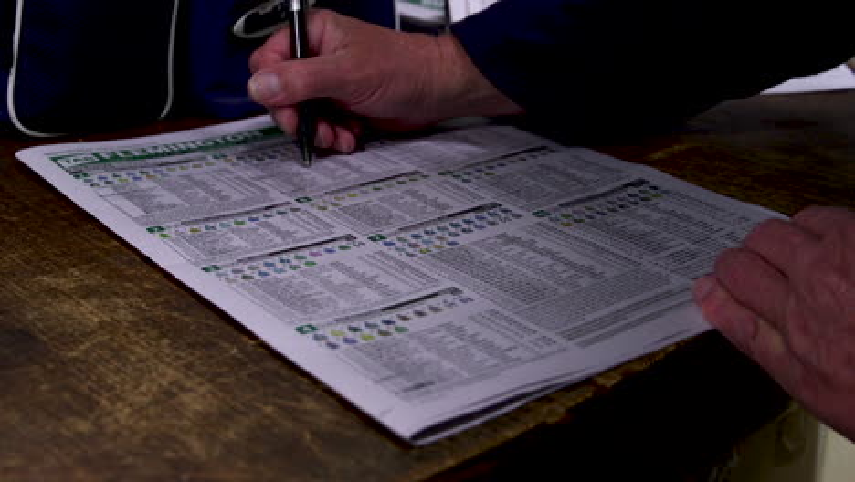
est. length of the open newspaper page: 38.0 cm
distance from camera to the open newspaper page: 78.5 cm
